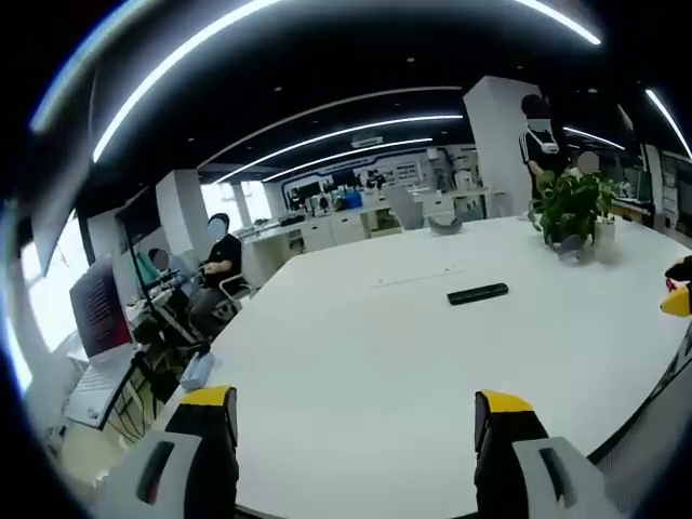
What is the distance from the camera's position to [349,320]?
1.700ft

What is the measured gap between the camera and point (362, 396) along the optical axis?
309 mm

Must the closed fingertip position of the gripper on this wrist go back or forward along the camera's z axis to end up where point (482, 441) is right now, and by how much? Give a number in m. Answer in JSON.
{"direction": "back", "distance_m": 0.062}

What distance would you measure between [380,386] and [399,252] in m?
0.641

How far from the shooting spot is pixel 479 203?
2.879 meters

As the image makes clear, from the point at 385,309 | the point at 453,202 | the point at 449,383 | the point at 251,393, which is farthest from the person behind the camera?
the point at 453,202

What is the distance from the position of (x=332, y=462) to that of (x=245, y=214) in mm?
5469

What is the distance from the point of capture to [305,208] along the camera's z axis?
480.6 centimetres

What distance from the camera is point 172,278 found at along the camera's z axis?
1863 millimetres

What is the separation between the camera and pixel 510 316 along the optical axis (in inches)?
14.72

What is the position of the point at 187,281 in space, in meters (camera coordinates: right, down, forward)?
(-1.917, 0.041, 2.053)

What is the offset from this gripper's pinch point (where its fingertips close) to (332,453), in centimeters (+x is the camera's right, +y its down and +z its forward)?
(-2.9, 17.0, 10.0)

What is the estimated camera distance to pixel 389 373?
0.340 metres

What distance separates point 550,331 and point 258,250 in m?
3.328

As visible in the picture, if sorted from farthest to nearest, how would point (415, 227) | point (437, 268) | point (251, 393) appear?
point (415, 227)
point (437, 268)
point (251, 393)

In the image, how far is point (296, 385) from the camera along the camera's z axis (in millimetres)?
355

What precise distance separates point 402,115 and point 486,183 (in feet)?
6.951

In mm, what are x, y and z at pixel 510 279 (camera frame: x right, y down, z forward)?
(393, 4, 492)

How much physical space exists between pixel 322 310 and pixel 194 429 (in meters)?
0.539

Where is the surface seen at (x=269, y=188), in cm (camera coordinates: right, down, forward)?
(-219.1, -222.0, 507.9)

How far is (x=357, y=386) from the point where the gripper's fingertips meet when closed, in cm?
23.8

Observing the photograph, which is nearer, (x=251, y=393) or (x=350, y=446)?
(x=350, y=446)

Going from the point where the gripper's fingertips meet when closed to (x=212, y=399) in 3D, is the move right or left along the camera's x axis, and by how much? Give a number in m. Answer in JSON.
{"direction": "left", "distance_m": 0.061}

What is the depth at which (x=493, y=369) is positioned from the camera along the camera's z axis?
281mm

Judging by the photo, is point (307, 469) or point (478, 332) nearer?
point (307, 469)

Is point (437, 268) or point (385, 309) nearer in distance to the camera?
point (385, 309)

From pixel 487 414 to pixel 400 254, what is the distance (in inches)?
32.06
